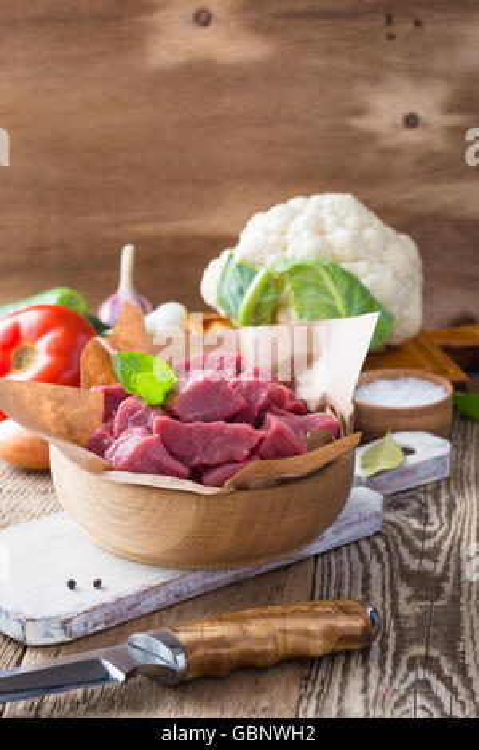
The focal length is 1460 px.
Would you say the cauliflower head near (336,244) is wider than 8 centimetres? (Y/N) Y
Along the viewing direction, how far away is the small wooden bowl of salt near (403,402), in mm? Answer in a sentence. The distance from the camera to the small wooden bowl of salt near (403,402) is 1006 millimetres.
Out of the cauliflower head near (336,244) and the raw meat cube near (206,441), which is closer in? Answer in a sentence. From the camera's viewpoint, the closer of the cauliflower head near (336,244) and the raw meat cube near (206,441) is the raw meat cube.
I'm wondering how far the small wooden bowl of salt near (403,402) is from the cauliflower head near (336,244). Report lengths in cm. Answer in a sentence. A straight line from the cauliflower head near (336,244) to the small wooden bowl of salt near (403,402) would be 17.4 centimetres long.
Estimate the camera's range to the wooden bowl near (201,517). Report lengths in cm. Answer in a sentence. Measured from the camera, the wooden bowl near (201,517) is 78.0 centimetres away.
